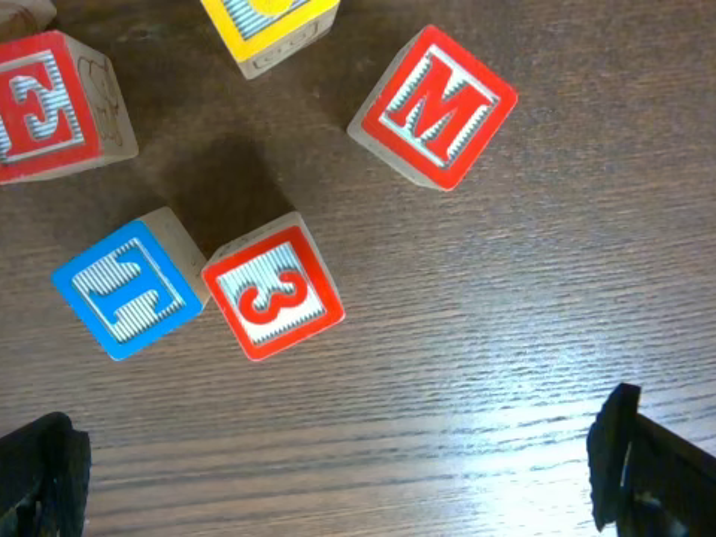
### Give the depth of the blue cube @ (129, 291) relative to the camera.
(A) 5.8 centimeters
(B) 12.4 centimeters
(B)

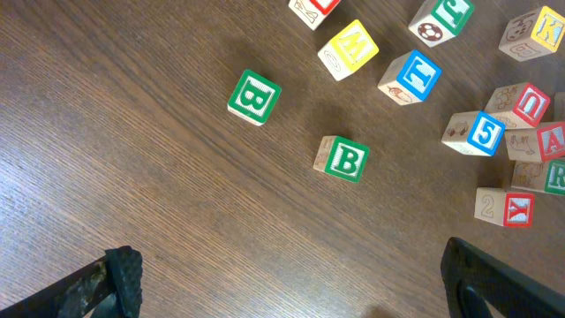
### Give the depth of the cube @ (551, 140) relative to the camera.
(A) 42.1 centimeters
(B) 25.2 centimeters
(B)

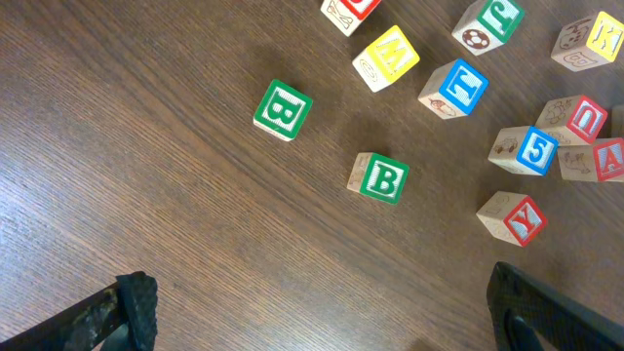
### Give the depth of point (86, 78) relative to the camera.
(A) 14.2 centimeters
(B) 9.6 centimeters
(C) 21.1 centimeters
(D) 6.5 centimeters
(C)

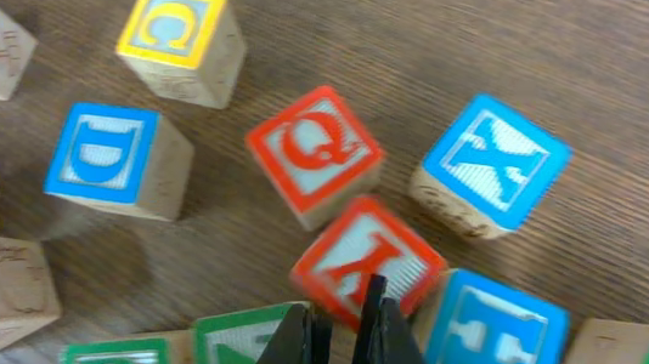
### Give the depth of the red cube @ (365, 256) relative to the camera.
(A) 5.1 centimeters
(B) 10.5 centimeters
(B)

